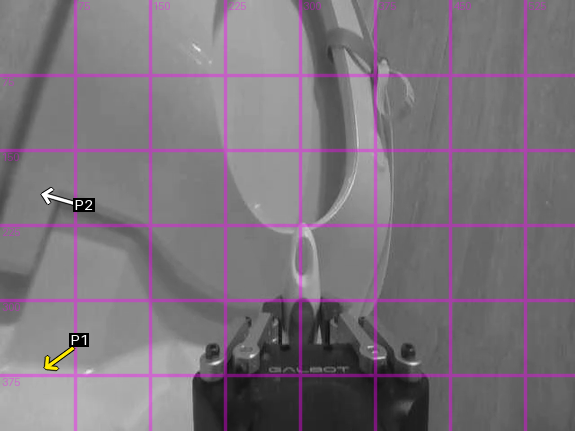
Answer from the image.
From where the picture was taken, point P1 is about 8 in away.
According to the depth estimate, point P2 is 7 in from the camera.
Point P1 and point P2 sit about 3 in from each other.
